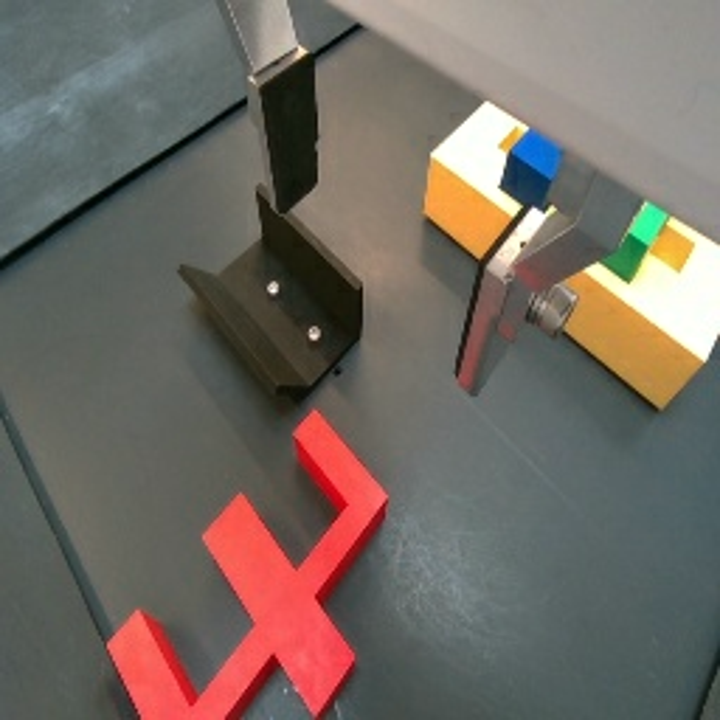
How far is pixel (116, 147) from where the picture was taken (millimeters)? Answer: Roughly 425 millimeters from the viewpoint.
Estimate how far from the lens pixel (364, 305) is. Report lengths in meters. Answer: Estimated at 0.37 meters.
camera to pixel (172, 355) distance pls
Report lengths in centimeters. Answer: Somewhere near 35 centimeters.
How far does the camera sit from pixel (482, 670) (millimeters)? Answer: Pixel (482, 670) sits about 257 millimeters away.
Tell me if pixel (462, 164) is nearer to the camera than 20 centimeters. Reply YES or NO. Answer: NO
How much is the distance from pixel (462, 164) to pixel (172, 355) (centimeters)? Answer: About 27 centimeters, straight-line.
